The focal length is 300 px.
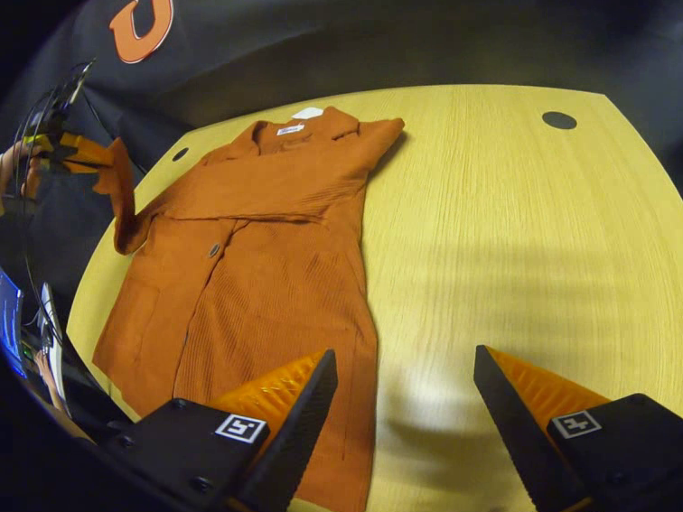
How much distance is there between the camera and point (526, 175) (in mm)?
256

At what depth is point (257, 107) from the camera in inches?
23.00

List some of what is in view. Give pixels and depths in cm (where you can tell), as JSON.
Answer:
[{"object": "lifted sleeve", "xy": [121, 175]}, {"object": "garment", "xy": [258, 265], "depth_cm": 29.7}]

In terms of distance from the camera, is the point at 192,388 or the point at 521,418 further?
the point at 192,388

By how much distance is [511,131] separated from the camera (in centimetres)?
30.0

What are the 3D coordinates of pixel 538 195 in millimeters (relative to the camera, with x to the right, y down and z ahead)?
(196, -68, 238)

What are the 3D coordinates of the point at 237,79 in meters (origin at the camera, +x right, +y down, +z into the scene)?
(-0.250, -0.411, 0.486)

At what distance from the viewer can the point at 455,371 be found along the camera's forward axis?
186 millimetres

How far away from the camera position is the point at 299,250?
0.29 metres

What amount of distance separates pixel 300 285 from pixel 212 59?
0.56 meters

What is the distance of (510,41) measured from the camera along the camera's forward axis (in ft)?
0.90

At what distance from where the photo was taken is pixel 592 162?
0.23 meters

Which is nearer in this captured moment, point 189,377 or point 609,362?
point 609,362

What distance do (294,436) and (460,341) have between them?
15.5 cm

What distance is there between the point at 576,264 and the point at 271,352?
0.909ft

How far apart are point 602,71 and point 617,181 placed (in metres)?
0.28

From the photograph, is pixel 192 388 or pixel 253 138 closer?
pixel 192 388

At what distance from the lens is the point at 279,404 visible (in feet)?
0.33
